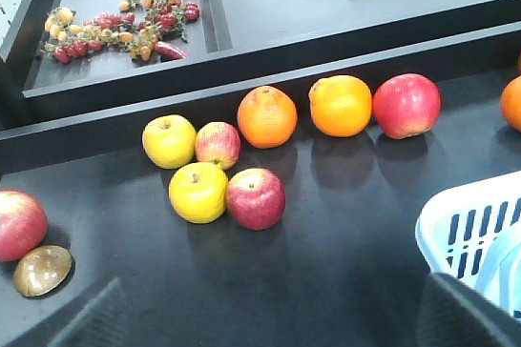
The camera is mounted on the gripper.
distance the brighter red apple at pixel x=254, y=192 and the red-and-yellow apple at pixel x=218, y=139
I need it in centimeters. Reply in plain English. That's roughly 12.8 centimetres.
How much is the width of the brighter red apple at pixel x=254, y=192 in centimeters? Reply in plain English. Around 7.5 centimetres, I'd say.
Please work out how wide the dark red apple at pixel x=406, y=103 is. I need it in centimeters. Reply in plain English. It measures about 9.3 centimetres.
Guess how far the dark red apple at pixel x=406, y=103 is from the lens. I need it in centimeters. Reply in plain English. I'd estimate 65.2 centimetres.
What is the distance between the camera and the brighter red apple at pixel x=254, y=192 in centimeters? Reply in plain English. 58.8 centimetres or so.
